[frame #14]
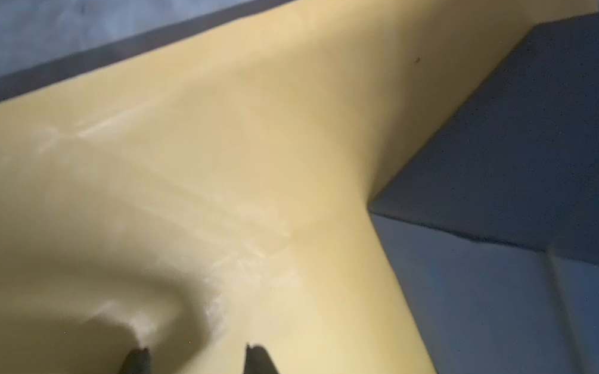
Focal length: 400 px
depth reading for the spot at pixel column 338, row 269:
0.134 m.
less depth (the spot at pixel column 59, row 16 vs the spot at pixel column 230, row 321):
The spot at pixel column 59, row 16.
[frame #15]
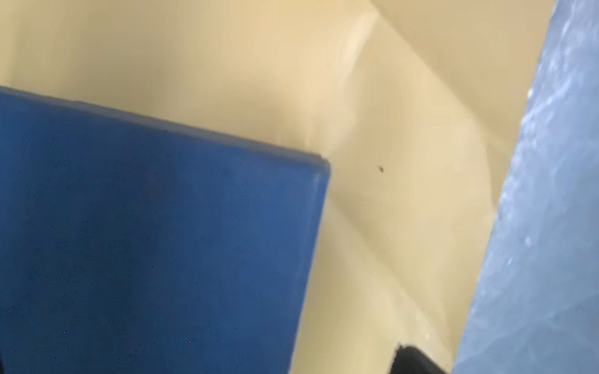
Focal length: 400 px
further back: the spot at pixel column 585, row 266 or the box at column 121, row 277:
The spot at pixel column 585, row 266.
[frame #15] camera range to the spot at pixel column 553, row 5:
0.164 m.
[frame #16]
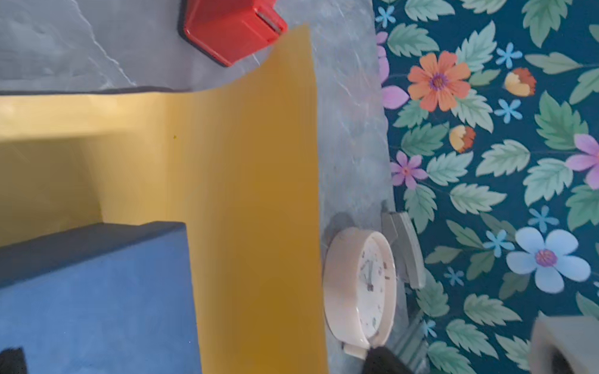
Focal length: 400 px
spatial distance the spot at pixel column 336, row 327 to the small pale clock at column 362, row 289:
0.051 m.
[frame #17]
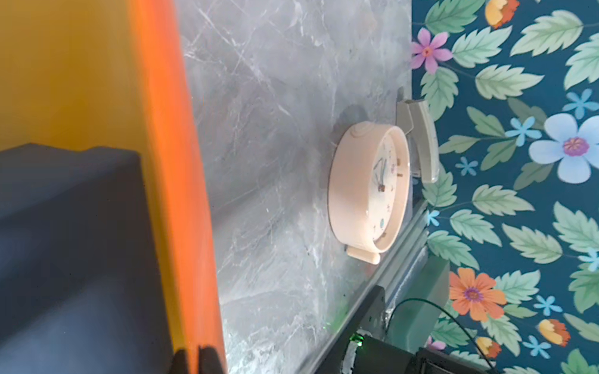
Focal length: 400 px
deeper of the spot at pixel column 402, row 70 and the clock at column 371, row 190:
The spot at pixel column 402, row 70.
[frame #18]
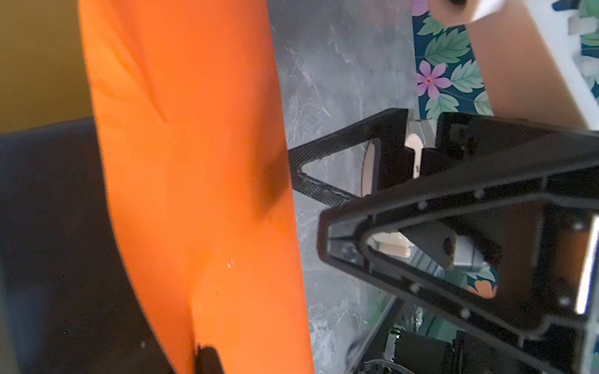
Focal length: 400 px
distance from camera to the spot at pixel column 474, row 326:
0.161 m.
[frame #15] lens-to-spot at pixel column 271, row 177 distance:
0.109 m.
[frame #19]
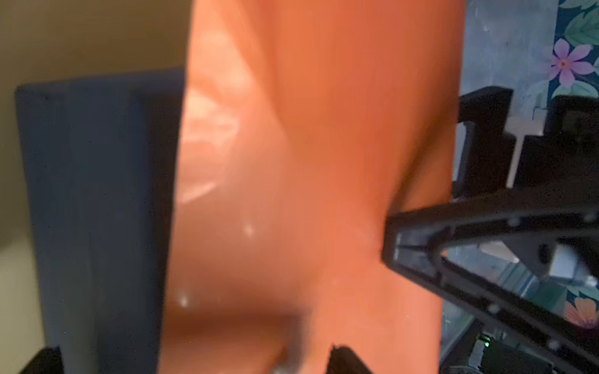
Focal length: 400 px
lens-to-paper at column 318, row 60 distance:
0.078 m.
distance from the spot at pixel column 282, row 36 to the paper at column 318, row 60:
0.012 m.
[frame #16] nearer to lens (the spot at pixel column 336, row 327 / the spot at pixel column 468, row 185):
The spot at pixel column 336, row 327.
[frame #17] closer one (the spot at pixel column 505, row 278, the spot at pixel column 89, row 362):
The spot at pixel column 89, row 362.
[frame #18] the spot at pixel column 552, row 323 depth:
0.157 m.
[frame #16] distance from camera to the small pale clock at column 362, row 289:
0.505 m.
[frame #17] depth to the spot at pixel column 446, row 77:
0.638 m.
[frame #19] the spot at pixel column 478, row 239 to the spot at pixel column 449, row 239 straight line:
0.008 m.
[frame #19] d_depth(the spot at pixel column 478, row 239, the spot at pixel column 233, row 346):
0.051 m.
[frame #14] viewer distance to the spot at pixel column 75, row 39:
0.076 m.
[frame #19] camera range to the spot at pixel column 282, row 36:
0.068 m.
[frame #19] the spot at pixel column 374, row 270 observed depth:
0.135 m.
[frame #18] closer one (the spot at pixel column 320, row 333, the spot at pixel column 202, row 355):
The spot at pixel column 202, row 355.
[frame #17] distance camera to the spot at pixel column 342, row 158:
0.412 m.
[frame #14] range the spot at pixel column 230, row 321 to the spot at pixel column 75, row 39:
0.078 m.
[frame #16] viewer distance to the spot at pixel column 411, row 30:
0.693 m.
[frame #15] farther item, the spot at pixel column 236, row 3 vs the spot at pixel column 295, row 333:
The spot at pixel column 236, row 3.
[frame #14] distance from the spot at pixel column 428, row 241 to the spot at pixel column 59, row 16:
0.113 m.
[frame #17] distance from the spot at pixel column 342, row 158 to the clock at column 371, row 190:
0.045 m.
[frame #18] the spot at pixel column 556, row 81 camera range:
0.180 m.
